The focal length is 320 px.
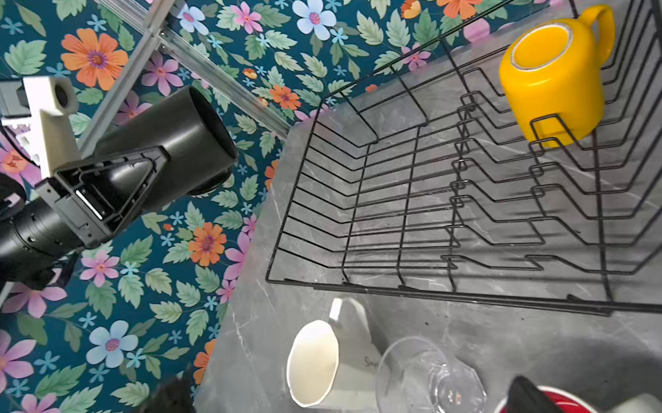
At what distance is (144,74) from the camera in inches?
30.77

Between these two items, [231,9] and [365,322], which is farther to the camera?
[231,9]

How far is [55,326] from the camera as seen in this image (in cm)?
64.1

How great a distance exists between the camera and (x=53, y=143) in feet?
0.993

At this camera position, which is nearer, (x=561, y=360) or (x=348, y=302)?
(x=561, y=360)

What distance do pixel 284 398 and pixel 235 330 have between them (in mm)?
232

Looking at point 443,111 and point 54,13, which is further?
point 54,13

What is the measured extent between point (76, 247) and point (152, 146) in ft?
0.427

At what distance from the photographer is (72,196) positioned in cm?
27.3

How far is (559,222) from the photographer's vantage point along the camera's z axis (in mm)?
336

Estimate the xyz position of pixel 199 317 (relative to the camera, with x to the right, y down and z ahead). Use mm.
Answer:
(-325, 261, 814)

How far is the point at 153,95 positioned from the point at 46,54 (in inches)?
7.55

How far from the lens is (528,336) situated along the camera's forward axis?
0.316 m

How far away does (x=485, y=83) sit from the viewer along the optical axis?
19.29 inches

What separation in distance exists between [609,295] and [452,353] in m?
0.162

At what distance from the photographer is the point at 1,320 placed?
59.4cm

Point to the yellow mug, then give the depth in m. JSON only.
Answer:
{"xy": [551, 76], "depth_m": 0.281}

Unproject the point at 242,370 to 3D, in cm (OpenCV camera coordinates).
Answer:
(-16.9, 30.0, 62.8)
